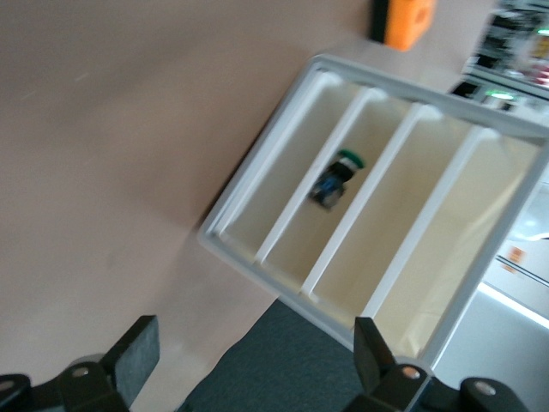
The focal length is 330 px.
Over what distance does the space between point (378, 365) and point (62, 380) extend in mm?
103

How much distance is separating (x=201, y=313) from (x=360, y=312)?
307mm

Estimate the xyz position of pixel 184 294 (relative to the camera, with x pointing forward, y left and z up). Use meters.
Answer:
(0.485, 0.135, -0.124)

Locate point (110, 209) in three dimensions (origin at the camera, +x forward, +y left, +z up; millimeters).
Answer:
(305, 154, 0)

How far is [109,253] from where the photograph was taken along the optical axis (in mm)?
331

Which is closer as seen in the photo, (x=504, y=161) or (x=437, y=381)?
(x=437, y=381)

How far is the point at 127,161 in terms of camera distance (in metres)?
0.294

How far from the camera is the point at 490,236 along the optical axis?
0.320m

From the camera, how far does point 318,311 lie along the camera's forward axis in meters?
0.341

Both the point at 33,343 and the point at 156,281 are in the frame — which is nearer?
the point at 33,343

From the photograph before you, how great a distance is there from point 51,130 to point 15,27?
6.4 centimetres

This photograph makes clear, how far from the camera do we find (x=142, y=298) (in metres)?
0.411

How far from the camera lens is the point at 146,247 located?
0.370m

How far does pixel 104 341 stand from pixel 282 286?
227 mm

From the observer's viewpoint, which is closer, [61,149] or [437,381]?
[437,381]

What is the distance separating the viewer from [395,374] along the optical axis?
10.5cm

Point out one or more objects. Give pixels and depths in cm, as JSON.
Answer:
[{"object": "green-capped button", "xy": [338, 178], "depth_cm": 42.3}]

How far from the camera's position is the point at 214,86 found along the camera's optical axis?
327 millimetres
